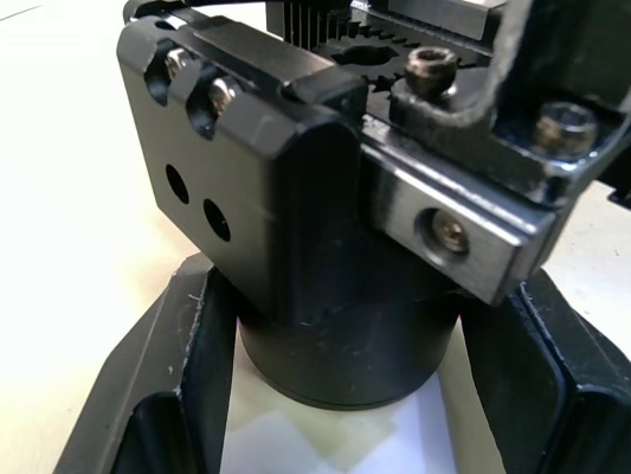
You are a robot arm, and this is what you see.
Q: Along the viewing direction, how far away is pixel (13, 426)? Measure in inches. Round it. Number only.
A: 3
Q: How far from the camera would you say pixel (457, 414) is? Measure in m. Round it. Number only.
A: 0.09
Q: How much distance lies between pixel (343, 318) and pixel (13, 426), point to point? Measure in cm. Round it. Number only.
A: 7
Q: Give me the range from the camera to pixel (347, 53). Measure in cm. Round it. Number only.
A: 7
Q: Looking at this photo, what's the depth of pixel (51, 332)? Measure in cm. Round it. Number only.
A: 10
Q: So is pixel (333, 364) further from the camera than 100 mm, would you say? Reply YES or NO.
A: NO
